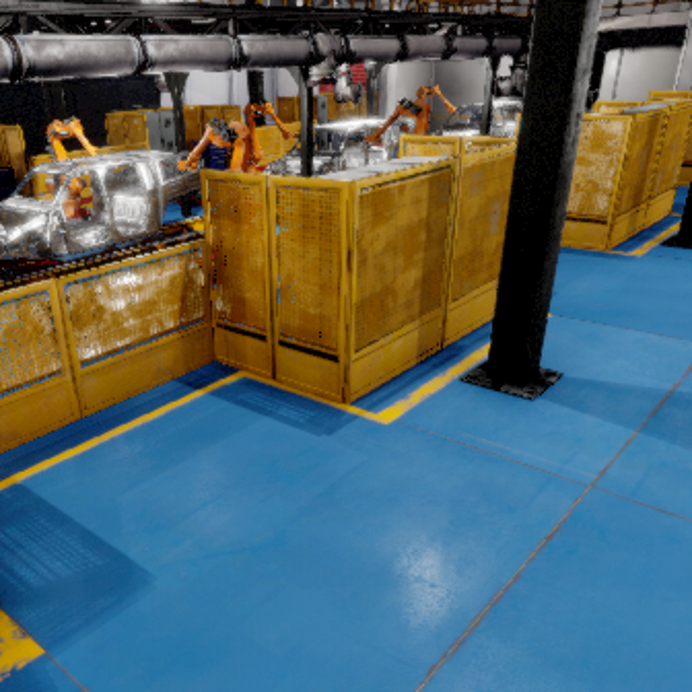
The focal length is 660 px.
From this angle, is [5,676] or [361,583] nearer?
[5,676]

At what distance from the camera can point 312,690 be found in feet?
11.8

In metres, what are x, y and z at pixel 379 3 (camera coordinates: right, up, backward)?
(1.05, 13.05, -27.72)

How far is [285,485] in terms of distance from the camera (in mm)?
5589

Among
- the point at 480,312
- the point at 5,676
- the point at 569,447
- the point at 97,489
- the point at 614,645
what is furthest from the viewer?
the point at 480,312

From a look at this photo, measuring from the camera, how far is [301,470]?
5813 millimetres

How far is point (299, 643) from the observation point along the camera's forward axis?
12.9 feet

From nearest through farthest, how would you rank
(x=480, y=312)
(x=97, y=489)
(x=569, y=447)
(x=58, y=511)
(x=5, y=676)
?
(x=5, y=676) → (x=58, y=511) → (x=97, y=489) → (x=569, y=447) → (x=480, y=312)

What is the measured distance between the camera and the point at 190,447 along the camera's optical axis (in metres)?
6.13

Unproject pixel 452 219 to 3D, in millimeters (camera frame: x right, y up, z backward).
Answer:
(1142, 1386, -7985)

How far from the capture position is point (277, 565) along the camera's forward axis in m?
4.61

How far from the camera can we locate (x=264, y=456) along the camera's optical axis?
6027mm

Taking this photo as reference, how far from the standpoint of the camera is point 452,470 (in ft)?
19.4

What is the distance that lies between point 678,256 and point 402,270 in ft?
24.2

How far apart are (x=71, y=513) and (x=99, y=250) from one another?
25.5ft

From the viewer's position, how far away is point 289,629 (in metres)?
4.04

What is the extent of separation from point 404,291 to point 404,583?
3.77 m

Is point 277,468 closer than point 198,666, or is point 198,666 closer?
point 198,666

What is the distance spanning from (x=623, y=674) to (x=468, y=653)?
0.85 m

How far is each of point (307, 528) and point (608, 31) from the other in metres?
24.5

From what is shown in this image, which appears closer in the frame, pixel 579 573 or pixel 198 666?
pixel 198 666

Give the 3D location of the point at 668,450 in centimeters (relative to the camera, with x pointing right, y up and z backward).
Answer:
(284, -98, -635)

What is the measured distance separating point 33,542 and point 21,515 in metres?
0.42
